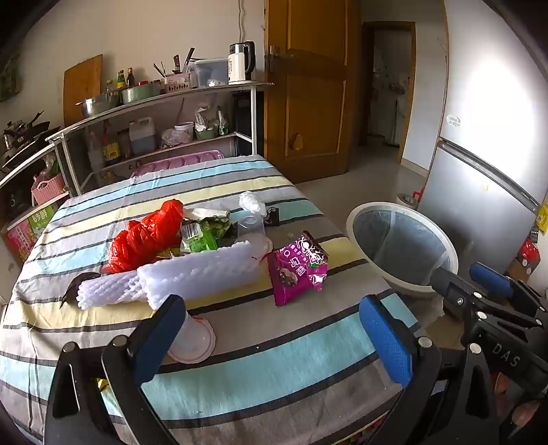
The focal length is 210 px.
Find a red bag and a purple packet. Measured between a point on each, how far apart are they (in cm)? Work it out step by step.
Red bag: pixel (136, 246), depth ≈ 18.7 cm
Purple packet: pixel (297, 268), depth ≈ 19.4 cm
Difference across the image ≈ 16.6 cm
Depth difference = 19.4 − 18.7 = 0.7 cm
Total distance = √(difference across the image² + depth difference²) = √(16.6² + 0.7²) = 16.6 cm
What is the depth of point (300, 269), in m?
0.192
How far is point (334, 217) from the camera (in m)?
1.209
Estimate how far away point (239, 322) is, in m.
0.175
